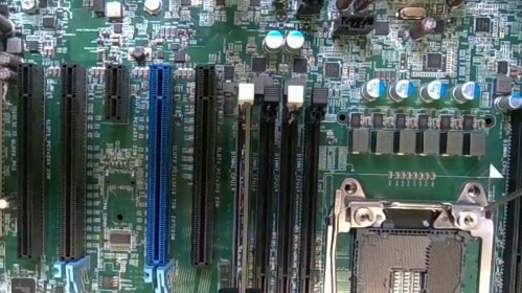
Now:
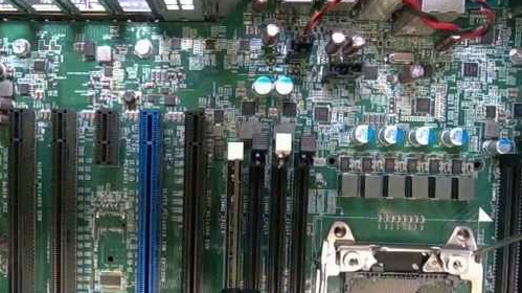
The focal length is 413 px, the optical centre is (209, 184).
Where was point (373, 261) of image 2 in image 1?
[384, 217]
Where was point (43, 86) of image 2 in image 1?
[52, 43]
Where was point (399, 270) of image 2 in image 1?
[409, 227]
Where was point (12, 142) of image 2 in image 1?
[21, 98]
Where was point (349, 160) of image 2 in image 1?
[360, 116]
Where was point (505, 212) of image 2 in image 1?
[516, 168]
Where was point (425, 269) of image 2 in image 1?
[435, 225]
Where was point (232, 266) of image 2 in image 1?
[243, 223]
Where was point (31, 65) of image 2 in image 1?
[40, 22]
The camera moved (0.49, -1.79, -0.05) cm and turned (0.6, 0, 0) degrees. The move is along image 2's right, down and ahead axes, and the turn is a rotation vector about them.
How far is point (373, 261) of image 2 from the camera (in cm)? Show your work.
Match in image 1: (384, 217)
Lens distortion: small
Without the rotation = (384, 217) rotated by (-0.6, 0, 0) degrees = (384, 221)
Shift in y = 221 - 261 = -40 px
Pixels from centre = 221 - 184 = 37 px
Depth = (focal length * move down - pixels from centre * move ahead) / shift = (413 * (-1.79) - 37 * (-0.05)) / (-40) = (-739.27 - (-1.85)) / (-40) = -737.42 / (-40) = 18.4 cm
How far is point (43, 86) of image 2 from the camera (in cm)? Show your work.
Match in image 1: (52, 43)
Lens distortion: small
Without the rotation = (52, 43) rotated by (-0.6, 0, 0) degrees = (53, 48)
Shift in y = 48 - 86 = -38 px
Pixels from centre = 48 - 184 = -136 px
Depth = (focal length * move down - pixels from centre * move ahead) / shift = (413 * (-1.79) - (-136) * (-0.05)) / (-38) = (-739.27 - 6.8) / (-38) = -746.07 / (-38) = 19.6 cm
